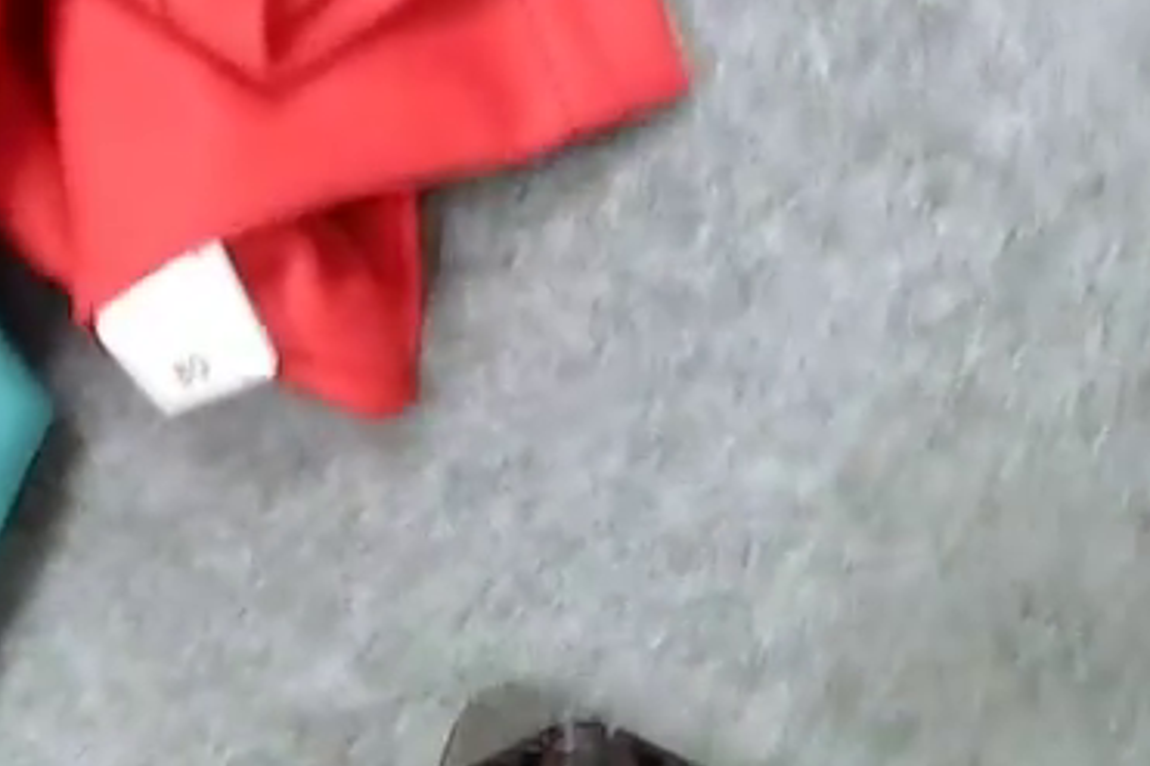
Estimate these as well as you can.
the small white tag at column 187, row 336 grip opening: 16 millimeters
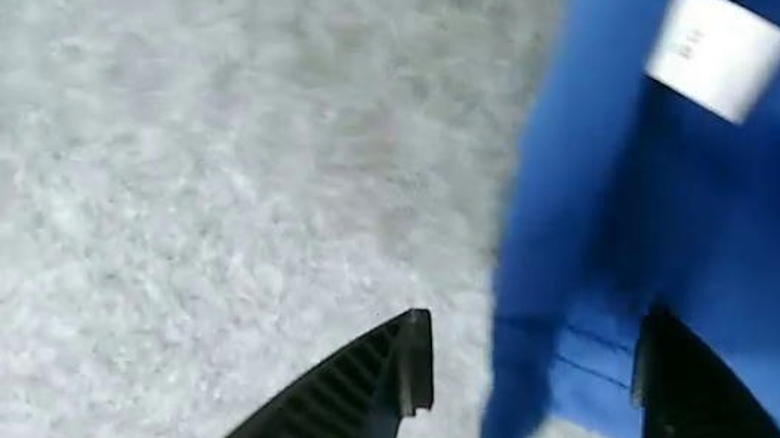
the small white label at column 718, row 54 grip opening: 19 millimeters
